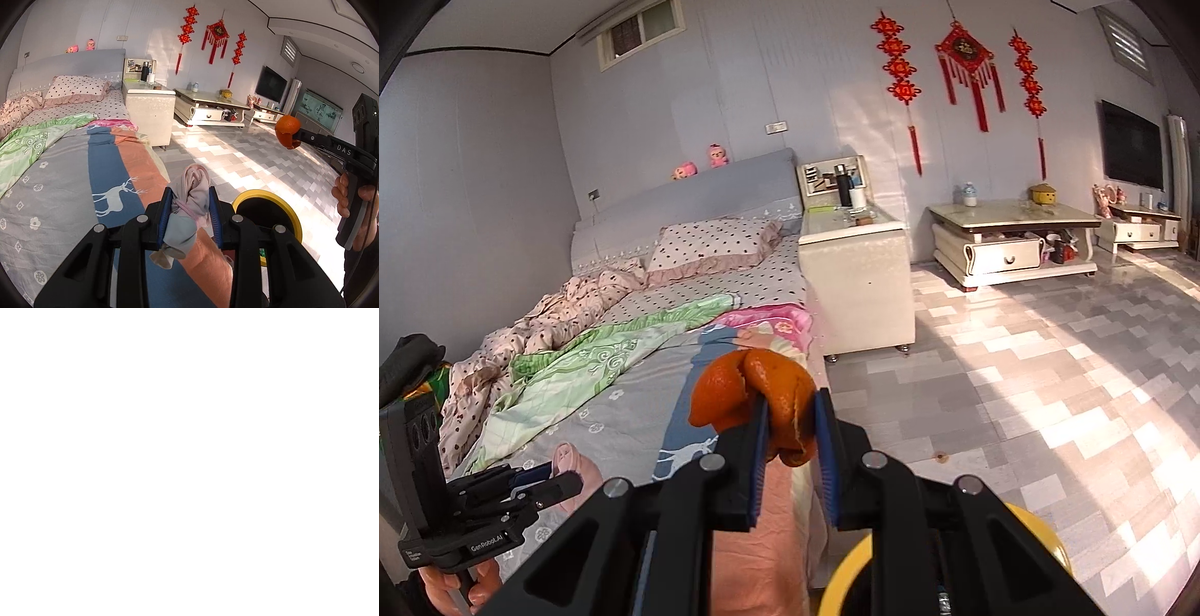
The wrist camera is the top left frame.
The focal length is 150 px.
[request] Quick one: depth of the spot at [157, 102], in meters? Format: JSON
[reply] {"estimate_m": 1.22}
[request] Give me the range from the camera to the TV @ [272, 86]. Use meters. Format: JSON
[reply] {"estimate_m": 3.44}
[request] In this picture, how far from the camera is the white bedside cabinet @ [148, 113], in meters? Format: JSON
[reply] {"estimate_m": 1.22}
